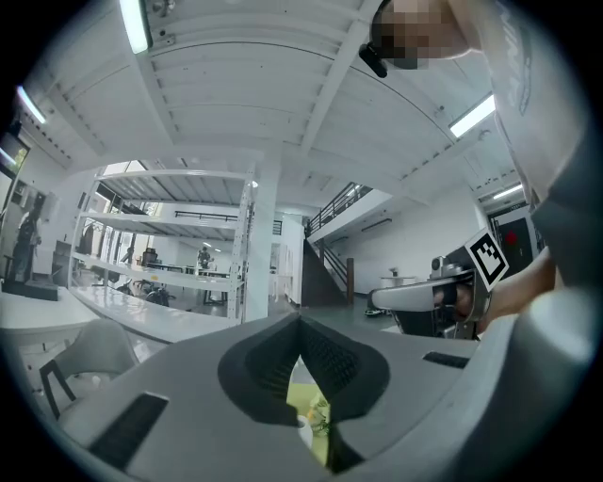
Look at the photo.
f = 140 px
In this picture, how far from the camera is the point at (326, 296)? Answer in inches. 155 in
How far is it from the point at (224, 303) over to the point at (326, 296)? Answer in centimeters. 271 cm
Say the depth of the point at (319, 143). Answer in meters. 1.80 m
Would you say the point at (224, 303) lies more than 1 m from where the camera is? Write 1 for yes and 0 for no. 1
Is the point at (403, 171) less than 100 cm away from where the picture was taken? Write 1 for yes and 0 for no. 0
